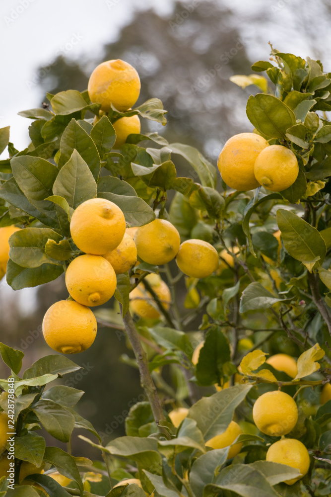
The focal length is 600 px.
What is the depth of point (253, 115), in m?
0.75
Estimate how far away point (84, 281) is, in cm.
65.8
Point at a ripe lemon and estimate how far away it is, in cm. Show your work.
Position in the image: (97, 226)
Opposite edges: (85, 252), (109, 200)
Apparent span = sqrt((109 - 85)^2 + (252 - 200)^2) = 57 px
True span ≈ 6.3 cm
Depth = focal length * true span / apparent span = 600 * 6.3 / 57 = 66.3 cm
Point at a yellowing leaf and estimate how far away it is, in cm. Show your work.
Position in the image: (309, 361)
Opposite edges: (297, 379), (319, 346)
Apparent span = sqrt((319 - 297)^2 + (379 - 346)^2) = 40 px
True span ≈ 5.2 cm
Depth = focal length * true span / apparent span = 600 * 5.2 / 40 = 78.0 cm
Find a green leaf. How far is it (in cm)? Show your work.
Position in the image: (300, 238)
Opposite edges: (278, 209), (320, 263)
Apparent span = sqrt((320 - 278)^2 + (263 - 209)^2) = 68 px
True span ≈ 8.8 cm
Depth = focal length * true span / apparent span = 600 * 8.8 / 68 = 77.6 cm
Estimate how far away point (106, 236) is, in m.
0.66
